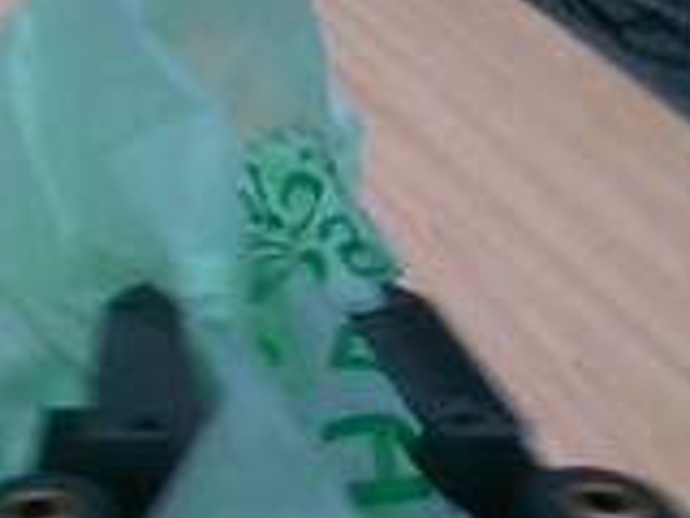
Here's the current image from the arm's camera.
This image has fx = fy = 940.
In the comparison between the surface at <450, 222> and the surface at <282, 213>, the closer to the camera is the surface at <282, 213>.
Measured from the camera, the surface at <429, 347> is 0.092 m away.
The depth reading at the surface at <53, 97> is 0.117 m.
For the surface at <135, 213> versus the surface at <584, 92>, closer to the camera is the surface at <135, 213>.
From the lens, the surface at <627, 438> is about 0.354 m away.
